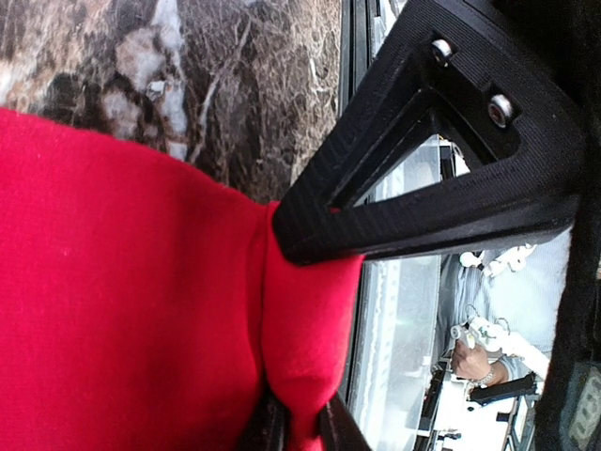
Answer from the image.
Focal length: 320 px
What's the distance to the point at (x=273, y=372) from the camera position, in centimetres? 7.7 cm
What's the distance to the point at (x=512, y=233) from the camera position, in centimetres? 6.7 cm
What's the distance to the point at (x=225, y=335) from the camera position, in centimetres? 7.2 cm
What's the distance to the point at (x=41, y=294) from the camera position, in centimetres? 3.9 cm
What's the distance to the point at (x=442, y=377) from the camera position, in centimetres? 74.3 cm
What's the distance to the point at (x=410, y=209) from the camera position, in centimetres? 6.4 cm
